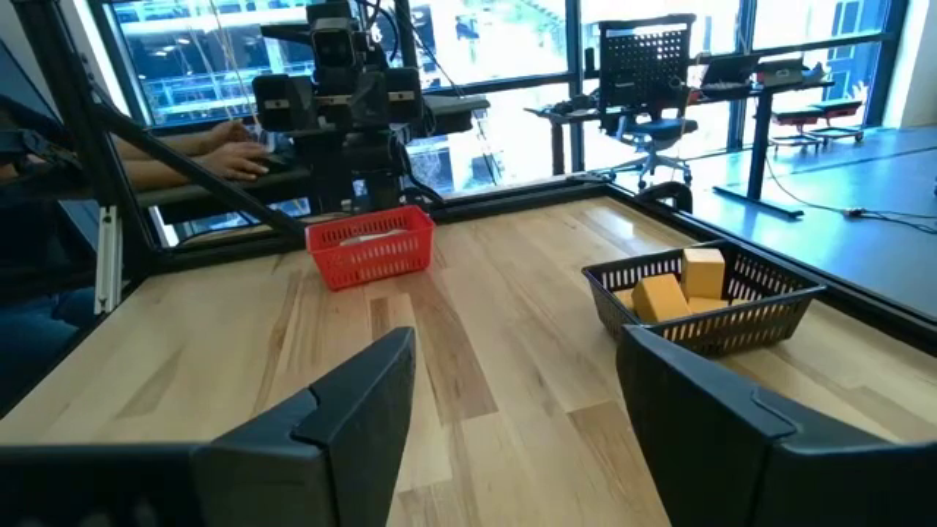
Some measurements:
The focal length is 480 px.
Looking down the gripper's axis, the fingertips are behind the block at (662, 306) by 24.6 cm.
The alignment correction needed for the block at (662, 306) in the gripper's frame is 13.5 cm to the right and 10.9 cm down.
